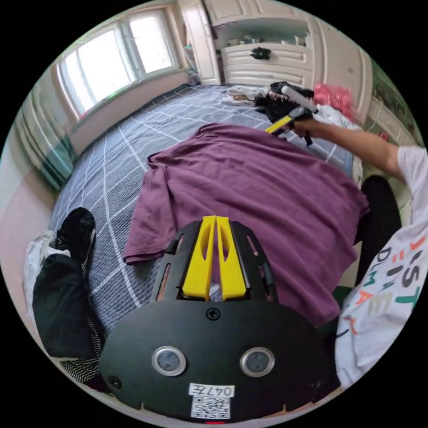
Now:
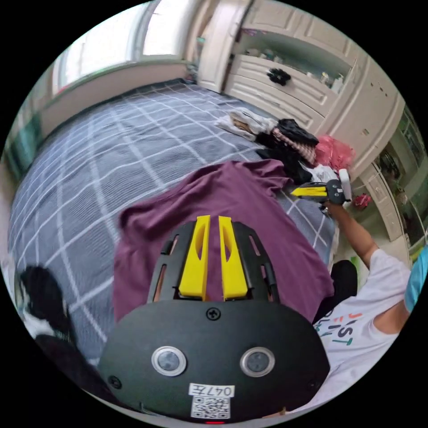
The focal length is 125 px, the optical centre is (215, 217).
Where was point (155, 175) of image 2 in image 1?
[177, 139]
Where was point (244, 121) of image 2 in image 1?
[240, 93]
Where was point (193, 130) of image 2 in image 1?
[202, 111]
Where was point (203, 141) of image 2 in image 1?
[211, 114]
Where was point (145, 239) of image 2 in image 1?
[169, 164]
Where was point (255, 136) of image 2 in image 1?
[254, 101]
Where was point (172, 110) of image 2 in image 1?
[184, 105]
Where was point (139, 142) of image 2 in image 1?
[163, 128]
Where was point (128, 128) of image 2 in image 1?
[153, 124]
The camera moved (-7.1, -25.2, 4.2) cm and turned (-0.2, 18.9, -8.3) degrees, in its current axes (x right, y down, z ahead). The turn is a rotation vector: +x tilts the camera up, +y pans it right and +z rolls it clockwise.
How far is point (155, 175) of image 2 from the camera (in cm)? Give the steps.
Match in image 1: (177, 139)
Lens distortion: too large to triangulate
Depth by eye ≈ 36.5 cm
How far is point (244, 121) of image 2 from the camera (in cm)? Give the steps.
Match in image 1: (240, 93)
Lens distortion: too large to triangulate
Depth by eye ≈ 55.4 cm
